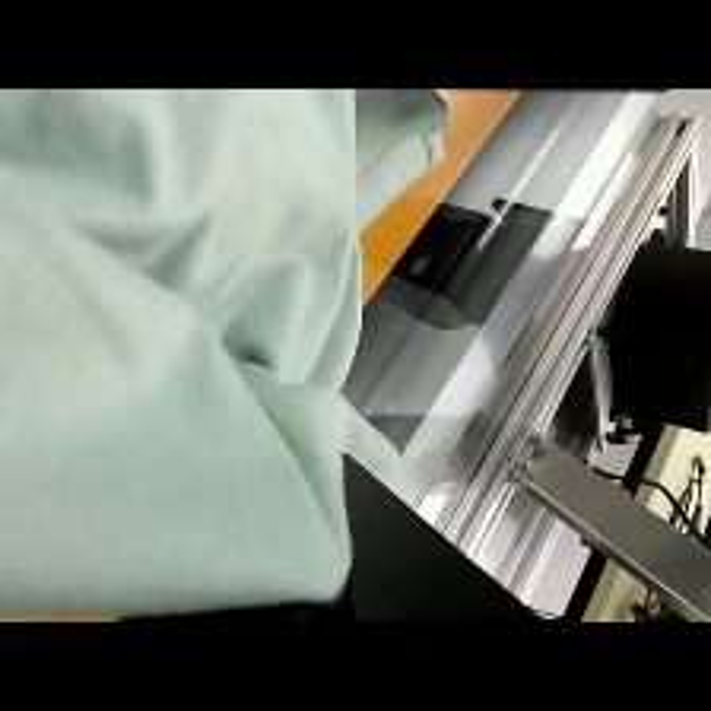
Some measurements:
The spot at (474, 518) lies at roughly 45.2 cm from the camera.
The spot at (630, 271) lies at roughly 54.4 cm from the camera.
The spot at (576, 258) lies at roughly 53.6 cm from the camera.
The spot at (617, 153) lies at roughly 51.9 cm from the camera.
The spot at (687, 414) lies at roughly 55.6 cm from the camera.
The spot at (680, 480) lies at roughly 83.4 cm from the camera.
